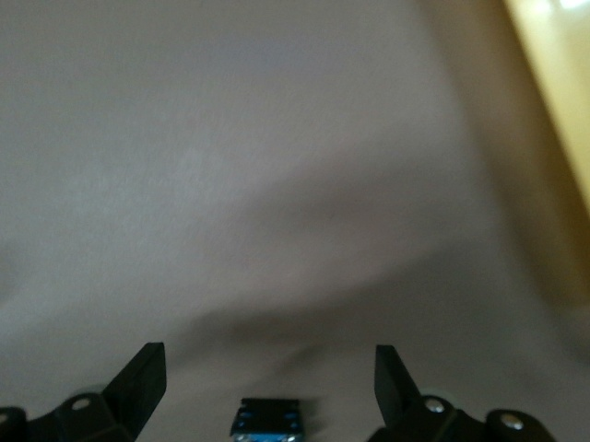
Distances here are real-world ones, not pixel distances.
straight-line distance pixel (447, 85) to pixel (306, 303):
0.133 m
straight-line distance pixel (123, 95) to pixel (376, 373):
0.177 m
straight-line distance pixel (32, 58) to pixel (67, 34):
0.022 m
